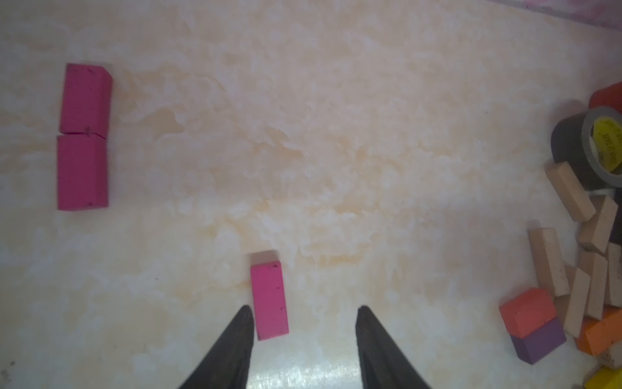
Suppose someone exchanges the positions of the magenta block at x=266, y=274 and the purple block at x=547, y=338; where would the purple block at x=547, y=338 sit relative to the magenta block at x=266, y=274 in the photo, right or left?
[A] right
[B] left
[B]
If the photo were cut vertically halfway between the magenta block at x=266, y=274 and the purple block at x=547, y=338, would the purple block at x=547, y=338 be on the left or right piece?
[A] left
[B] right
[B]
